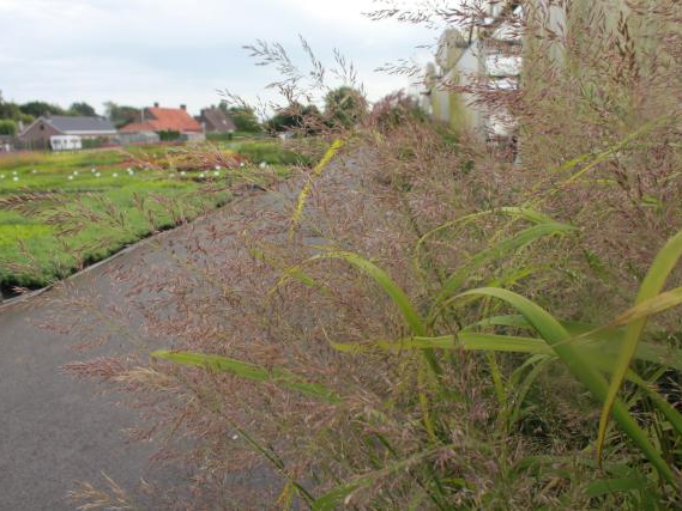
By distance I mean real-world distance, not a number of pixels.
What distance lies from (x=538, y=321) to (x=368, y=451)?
55 cm

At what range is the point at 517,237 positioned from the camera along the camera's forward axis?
43.7 inches

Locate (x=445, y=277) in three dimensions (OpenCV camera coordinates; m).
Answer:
(0.24, 0.05, 1.43)

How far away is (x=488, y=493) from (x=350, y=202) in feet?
2.44

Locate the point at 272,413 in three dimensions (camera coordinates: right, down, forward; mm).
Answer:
(-145, 335, 1323)

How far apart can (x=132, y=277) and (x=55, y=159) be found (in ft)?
121

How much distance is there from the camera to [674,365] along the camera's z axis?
99cm

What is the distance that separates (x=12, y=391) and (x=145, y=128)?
3068 inches

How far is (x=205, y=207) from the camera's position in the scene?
152 cm

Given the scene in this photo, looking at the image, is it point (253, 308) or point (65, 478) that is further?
point (65, 478)

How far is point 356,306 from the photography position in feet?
3.96

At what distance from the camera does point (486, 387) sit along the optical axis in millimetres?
1246

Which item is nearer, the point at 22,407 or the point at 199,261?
the point at 199,261

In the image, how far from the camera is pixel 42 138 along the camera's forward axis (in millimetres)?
78902

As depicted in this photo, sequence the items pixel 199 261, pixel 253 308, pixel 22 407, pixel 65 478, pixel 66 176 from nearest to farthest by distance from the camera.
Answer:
pixel 253 308, pixel 199 261, pixel 65 478, pixel 22 407, pixel 66 176

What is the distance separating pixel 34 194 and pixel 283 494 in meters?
0.82

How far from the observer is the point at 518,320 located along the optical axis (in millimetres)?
1103

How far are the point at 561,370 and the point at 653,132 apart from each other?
20.4 inches

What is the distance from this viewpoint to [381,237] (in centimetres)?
129

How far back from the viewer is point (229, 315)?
1294 millimetres

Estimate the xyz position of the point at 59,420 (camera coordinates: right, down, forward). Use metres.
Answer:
(-1.92, 1.13, 4.27)

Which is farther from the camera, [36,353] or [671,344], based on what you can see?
[36,353]

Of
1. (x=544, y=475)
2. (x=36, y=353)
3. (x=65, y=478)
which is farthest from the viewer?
(x=36, y=353)
